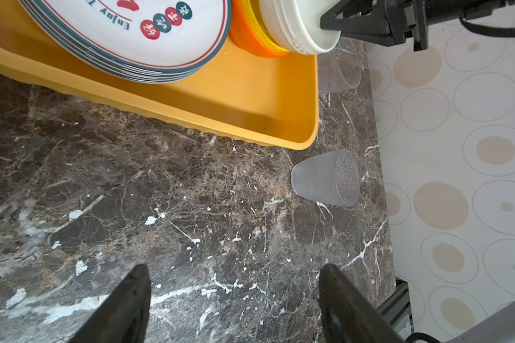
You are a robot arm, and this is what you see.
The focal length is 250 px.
Horizontally in the image, which side of the gripper is the orange bowl located at <247, 35> on?
=> right
Considering only down and up in the image, which one backs the gripper off from the orange bowl located at <247, 35>?
=> down
